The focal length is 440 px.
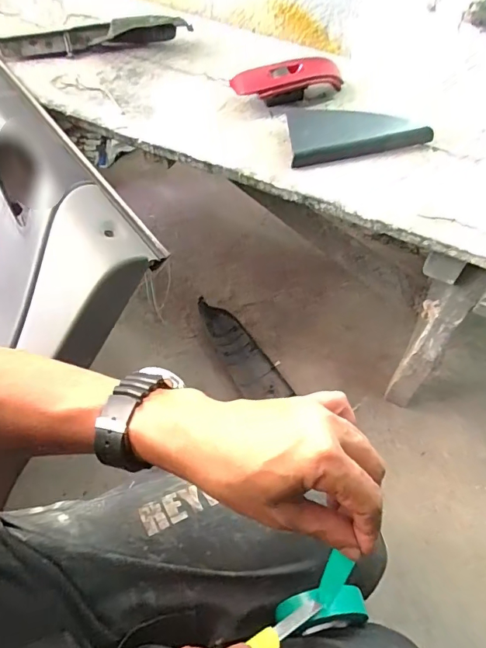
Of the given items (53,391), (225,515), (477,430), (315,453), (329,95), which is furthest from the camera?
(477,430)

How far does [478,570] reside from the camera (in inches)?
26.57

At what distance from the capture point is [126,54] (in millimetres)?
677

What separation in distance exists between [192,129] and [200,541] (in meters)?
0.492

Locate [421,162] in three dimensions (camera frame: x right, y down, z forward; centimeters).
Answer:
(22.3, -20.1, 55.3)

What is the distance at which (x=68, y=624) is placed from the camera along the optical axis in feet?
1.091

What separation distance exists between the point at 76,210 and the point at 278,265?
0.552 meters

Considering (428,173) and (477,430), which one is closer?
(428,173)

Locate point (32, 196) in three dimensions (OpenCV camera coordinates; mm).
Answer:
(-302, -182, 635)

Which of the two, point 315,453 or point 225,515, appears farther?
point 225,515

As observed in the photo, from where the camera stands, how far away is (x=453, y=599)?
2.141 ft

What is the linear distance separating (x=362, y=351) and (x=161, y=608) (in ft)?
2.003

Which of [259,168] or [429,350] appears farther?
[429,350]

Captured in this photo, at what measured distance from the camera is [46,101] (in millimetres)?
619

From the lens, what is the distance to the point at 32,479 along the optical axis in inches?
26.64

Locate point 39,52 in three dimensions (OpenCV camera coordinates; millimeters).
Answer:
(-306, -409, 669)

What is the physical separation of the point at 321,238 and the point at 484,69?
33.4 cm

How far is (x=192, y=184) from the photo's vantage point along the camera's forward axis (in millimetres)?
1024

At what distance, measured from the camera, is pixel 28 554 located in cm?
37.3

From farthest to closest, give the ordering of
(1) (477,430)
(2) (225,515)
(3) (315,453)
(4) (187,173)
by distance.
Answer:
(4) (187,173) → (1) (477,430) → (2) (225,515) → (3) (315,453)

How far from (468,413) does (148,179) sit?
0.868 meters

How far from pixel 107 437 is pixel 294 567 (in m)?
0.198

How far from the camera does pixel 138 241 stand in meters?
0.487
